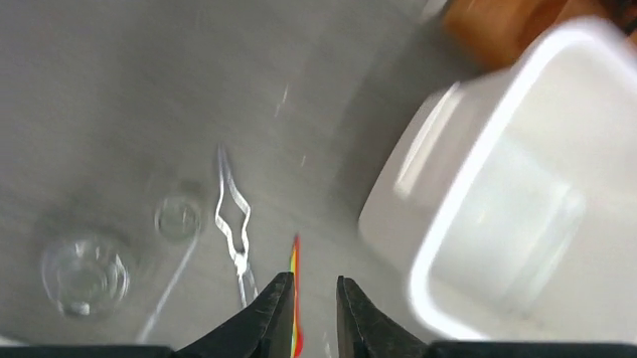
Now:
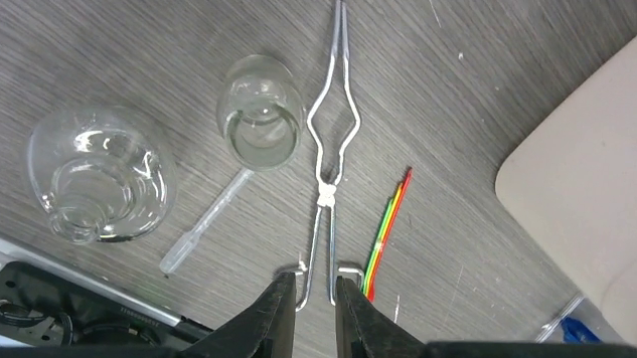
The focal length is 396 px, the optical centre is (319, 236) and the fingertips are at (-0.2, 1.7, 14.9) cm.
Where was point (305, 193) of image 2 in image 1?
[227, 269]
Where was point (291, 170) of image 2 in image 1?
[213, 254]
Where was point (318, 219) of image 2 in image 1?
[241, 283]
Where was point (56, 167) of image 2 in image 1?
[59, 267]
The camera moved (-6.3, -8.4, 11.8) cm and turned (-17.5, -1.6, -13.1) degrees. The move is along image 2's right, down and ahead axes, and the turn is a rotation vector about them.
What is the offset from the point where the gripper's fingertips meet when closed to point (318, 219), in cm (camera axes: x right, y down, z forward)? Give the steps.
Match in image 1: (241, 283)
Lens distortion: small
With the camera's turn undone = (241, 283) rotated by (17.5, 1.6, 13.1) degrees = (256, 144)
Parallax in y = 144 - 219 = -75 px
Pixels from centre = 144 - 236 = -92 px
Depth = (focal length * move down - pixels from centre * move ahead) / parallax = (396 * (-8.4) - (-92) * 11.8) / (-75) = (-3326.4 - (-1085.6)) / (-75) = -2240.8 / (-75) = 29.9 cm
Right of the camera = (x - centre x) * depth / focal length = (318 - 319) * 29.9 / 396 = -0.1 cm
Down from the camera = (y - centre y) * depth / focal length = (219 - 236) * 29.9 / 396 = -1.3 cm
From the fingertips = (right, down, depth) - fingertips = (-0.1, -1.3, 29.9) - (-0.2, 1.7, 14.9) = (0.1, -3.0, 15.0) cm
Between the fingers? no
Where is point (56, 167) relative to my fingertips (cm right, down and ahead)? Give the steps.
Match in image 1: (59, 267)
Lens distortion: small
With the camera's turn undone = (59, 267) rotated by (17.5, 1.6, 13.1) degrees = (77, 85)
Parallax in y = 85 - 167 = -82 px
Pixels from centre = 85 - 236 = -151 px
Depth = (focal length * move down - pixels from centre * move ahead) / parallax = (396 * (-8.4) - (-151) * 11.8) / (-82) = (-3326.4 - (-1781.8)) / (-82) = -1544.6 / (-82) = 18.8 cm
Right of the camera ~ -12.6 cm
Down from the camera ~ -3.4 cm
From the fingertips = (right, down, depth) - fingertips = (-12.6, -3.4, 18.8) - (-0.2, 1.7, 14.9) = (-12.4, -5.1, 3.9) cm
Between the fingers? no
